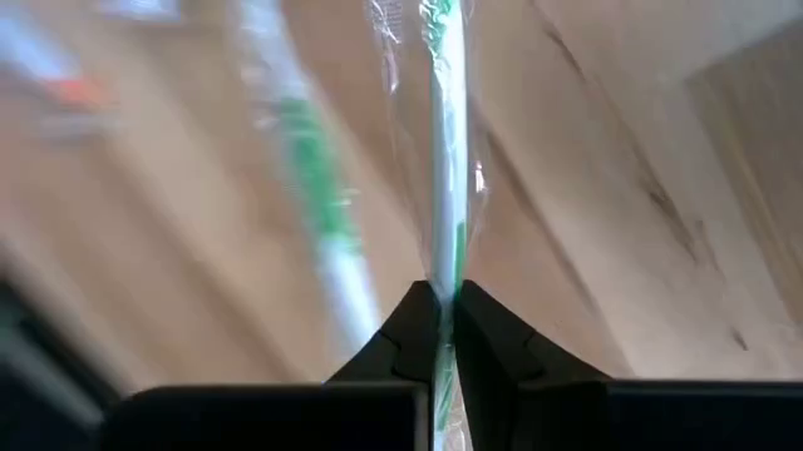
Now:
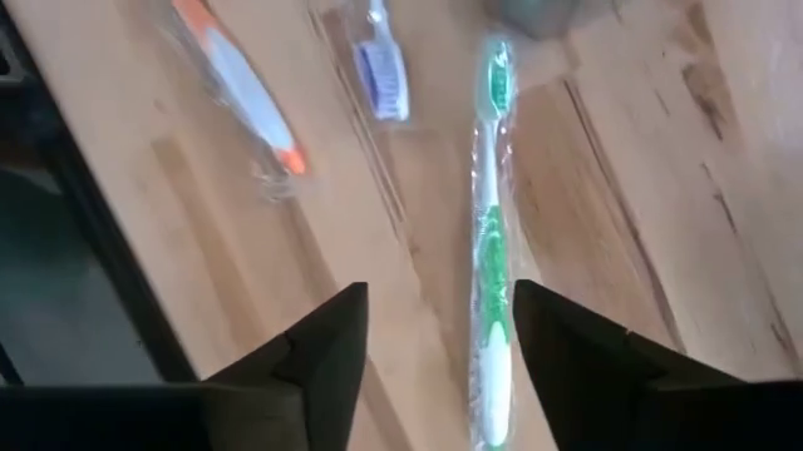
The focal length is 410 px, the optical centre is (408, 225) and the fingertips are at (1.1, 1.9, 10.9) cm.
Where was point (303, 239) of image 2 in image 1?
[124, 177]
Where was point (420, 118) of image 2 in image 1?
[192, 13]
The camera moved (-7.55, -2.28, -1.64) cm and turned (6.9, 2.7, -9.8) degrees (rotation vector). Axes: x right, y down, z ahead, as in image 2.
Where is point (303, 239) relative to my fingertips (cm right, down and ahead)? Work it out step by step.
Match in image 1: (124, 177)
Lens distortion: small
With the camera's turn undone = (124, 177) rotated by (-6.9, -2.7, 9.8) degrees = (107, 175)
Shift in x = 107 - 303 = -196 px
Pixels from centre = 107 - 408 = -301 px
Depth = (focal length × move right - pixels from centre × move ahead) / shift = (410 × (-7.55) - (-301) × (-1.64)) / (-196) = (-3095.5 - 493.64) / (-196) = -3589.14 / (-196) = 18.3 cm
Right of the camera = (x - centre x) × depth / focal length = (303 - 408) × 18.3 / 410 = -4.7 cm
Down from the camera = (y - centre y) × depth / focal length = (239 - 225) × 18.3 / 410 = 0.6 cm
Offset = (right, down, depth) - fingertips = (-4.7, 0.6, 18.3) - (1.1, 1.9, 10.9) = (-5.8, -1.3, 7.4) cm
Between the fingers? no
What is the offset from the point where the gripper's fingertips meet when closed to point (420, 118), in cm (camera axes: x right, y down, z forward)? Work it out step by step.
Match in image 1: (192, 13)
Lens distortion: small
With the camera's turn undone = (192, 13) rotated by (-6.9, -2.7, 9.8) degrees = (214, 35)
Shift in x = 214 - 420 = -206 px
Pixels from centre = 214 - 408 = -194 px
Depth = (focal length × move right - pixels from centre × move ahead) / shift = (410 × (-7.55) - (-194) × (-1.64)) / (-206) = (-3095.5 - 318.16) / (-206) = -3413.66 / (-206) = 16.6 cm
Right of the camera = (x - centre x) × depth / focal length = (420 - 408) × 16.6 / 410 = 0.5 cm
Down from the camera = (y - centre y) × depth / focal length = (118 - 225) × 16.6 / 410 = -4.3 cm
Offset = (right, down, depth) - fingertips = (0.5, -4.3, 16.6) - (1.1, 1.9, 10.9) = (-0.6, -6.2, 5.7) cm
Between the fingers? no
